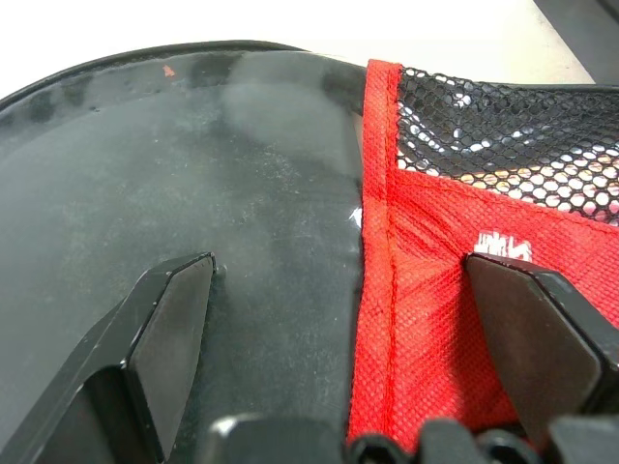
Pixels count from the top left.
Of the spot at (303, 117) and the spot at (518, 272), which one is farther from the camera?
spot at (303, 117)
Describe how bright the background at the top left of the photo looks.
Very bright, almost pure white
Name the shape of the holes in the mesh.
Roughly hexagonal, like honeycomb
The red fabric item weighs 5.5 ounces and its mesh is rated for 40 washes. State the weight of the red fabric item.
The red fabric item weighs 5.5 ounces.
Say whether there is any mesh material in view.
Yes, there is black mesh at the upper right.
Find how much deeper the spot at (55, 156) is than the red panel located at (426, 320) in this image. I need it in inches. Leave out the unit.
1.5
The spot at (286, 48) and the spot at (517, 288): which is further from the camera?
spot at (286, 48)
